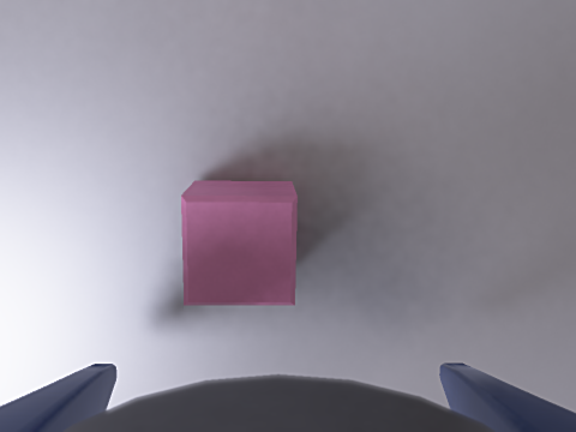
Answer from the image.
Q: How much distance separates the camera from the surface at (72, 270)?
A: 128 millimetres.
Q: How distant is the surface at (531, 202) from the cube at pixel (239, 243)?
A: 76 millimetres.
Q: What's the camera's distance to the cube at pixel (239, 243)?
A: 105 millimetres.
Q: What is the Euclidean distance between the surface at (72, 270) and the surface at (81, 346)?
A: 20 millimetres.
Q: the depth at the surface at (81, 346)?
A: 133 millimetres.
